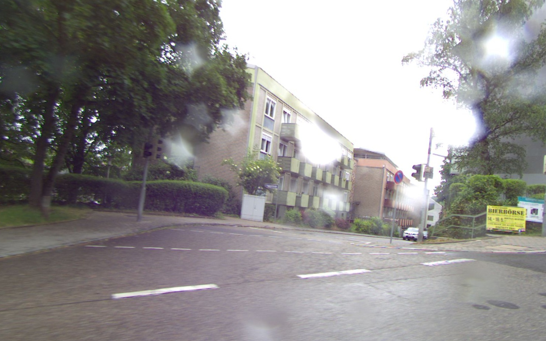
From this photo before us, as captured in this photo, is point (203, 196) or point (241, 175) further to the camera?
point (241, 175)

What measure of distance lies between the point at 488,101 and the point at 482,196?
8.21 meters

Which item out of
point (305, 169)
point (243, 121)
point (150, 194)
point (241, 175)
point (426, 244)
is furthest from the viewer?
point (305, 169)

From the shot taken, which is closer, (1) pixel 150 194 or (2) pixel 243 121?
(1) pixel 150 194

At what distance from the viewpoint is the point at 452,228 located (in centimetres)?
1466

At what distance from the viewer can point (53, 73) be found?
7.54 meters

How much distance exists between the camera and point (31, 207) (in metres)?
11.2

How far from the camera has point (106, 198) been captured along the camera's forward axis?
15265 mm

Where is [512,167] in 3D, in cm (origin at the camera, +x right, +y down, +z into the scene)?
(1317, -18, 2041)

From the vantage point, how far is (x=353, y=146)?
2506 inches

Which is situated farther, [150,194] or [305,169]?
[305,169]

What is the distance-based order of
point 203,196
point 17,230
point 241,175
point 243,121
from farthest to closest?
point 243,121 → point 241,175 → point 203,196 → point 17,230

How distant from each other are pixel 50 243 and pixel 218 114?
5855mm

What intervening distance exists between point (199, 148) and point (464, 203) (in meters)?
19.4

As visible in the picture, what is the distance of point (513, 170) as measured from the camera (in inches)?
785

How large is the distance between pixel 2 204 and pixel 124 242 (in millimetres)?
5706

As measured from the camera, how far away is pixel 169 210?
17.0 metres

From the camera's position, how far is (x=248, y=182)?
78.7ft

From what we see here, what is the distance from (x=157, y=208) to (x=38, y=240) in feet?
29.1

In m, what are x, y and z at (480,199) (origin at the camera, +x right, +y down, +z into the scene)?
(7.76, 1.05, 13.80)

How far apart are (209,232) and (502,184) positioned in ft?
40.6

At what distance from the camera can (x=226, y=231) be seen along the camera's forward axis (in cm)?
1275

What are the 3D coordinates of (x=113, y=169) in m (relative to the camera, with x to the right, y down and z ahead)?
(-13.25, -0.10, 29.66)
